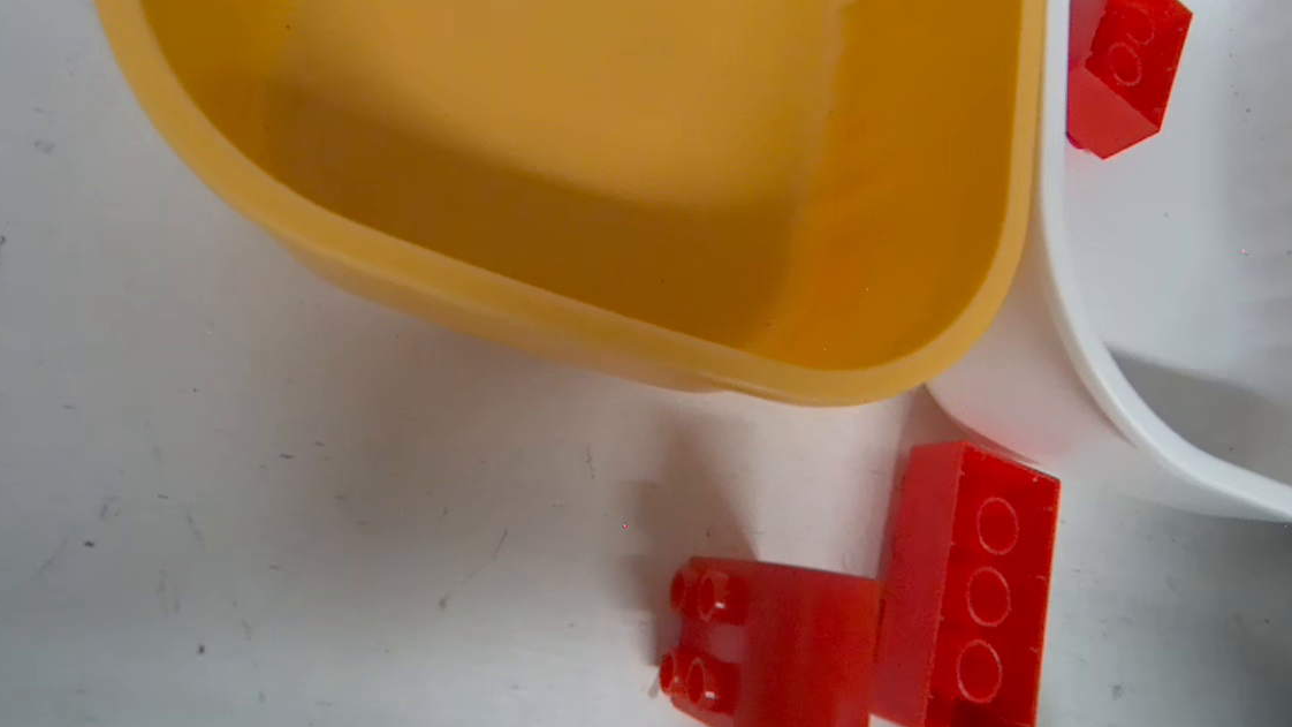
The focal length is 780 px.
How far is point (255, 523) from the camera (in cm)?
15.6
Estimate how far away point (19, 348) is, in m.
0.149
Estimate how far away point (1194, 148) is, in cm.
26.7
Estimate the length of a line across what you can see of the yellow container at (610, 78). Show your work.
Real size ~ 16.7 cm
Edge pixels: (108, 35), (1042, 35)
Size in pixels = 1042 - 108 = 934 px
